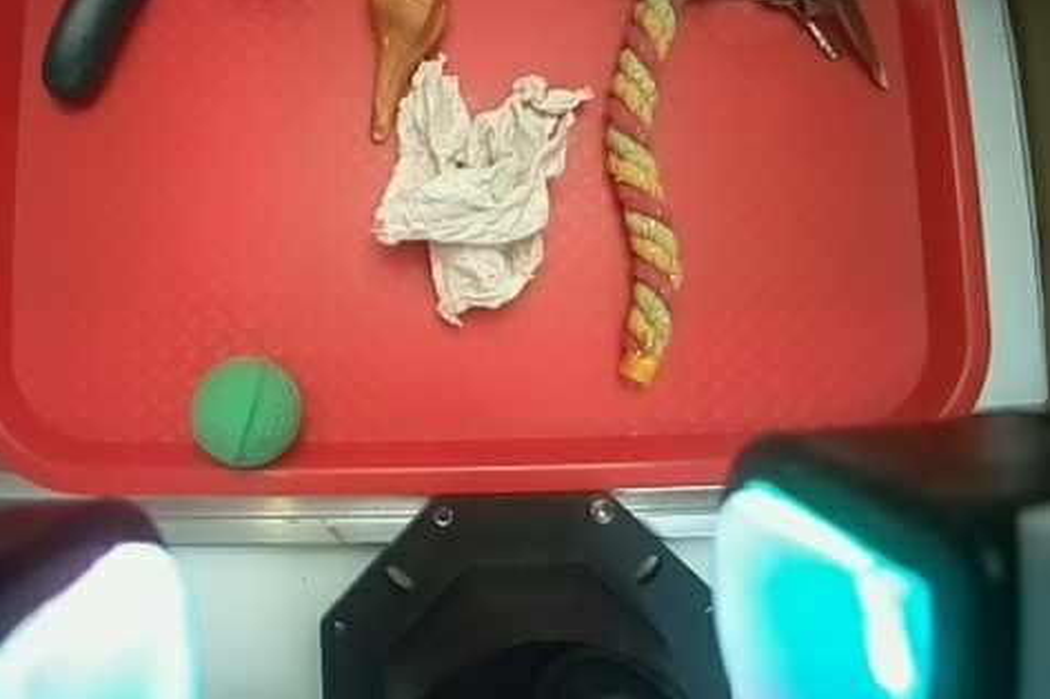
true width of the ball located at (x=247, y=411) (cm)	4.2
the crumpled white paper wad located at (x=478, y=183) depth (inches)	11.7
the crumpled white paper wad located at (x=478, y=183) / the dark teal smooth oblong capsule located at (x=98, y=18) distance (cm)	17.9
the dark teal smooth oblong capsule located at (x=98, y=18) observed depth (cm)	30.8
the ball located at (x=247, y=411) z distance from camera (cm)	27.7
